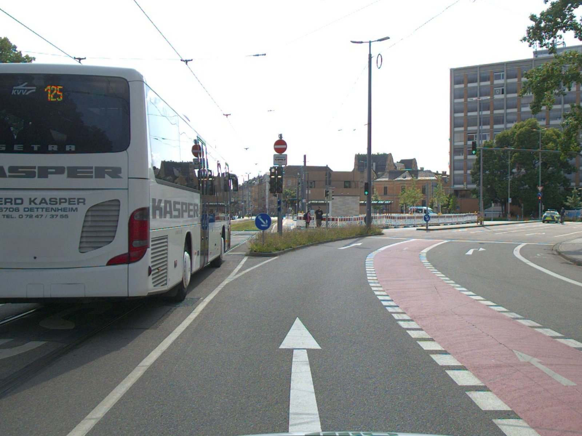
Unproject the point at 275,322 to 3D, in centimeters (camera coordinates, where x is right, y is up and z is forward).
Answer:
(-22, -141, 835)

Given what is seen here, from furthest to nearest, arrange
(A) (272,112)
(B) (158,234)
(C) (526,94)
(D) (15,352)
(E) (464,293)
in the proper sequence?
(C) (526,94) > (A) (272,112) > (E) (464,293) > (B) (158,234) > (D) (15,352)

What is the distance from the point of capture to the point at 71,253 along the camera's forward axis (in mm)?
7033

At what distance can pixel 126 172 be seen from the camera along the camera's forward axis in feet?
23.2

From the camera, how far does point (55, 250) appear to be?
23.3 ft

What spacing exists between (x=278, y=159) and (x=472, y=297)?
1501 cm

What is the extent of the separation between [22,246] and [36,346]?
1.11m

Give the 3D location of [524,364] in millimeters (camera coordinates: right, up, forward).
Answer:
(2431, -1460, 6016)

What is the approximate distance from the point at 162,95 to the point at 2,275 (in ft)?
9.96

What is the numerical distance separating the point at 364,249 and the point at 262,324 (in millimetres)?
16529

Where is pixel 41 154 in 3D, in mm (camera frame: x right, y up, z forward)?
(-2897, 702, 6973)

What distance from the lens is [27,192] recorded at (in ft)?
23.1

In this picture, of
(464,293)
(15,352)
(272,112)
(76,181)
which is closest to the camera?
(15,352)

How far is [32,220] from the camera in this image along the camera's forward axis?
7.07m

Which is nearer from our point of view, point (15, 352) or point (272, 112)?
point (15, 352)

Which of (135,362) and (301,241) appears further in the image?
(301,241)

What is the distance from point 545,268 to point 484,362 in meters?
12.9

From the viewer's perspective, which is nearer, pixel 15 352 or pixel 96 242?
pixel 15 352

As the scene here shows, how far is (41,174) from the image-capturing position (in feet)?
23.1

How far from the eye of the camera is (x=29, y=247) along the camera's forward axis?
7101 mm

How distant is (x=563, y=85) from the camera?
30955mm

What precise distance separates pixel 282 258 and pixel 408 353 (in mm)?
14033

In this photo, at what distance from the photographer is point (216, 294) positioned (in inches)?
433
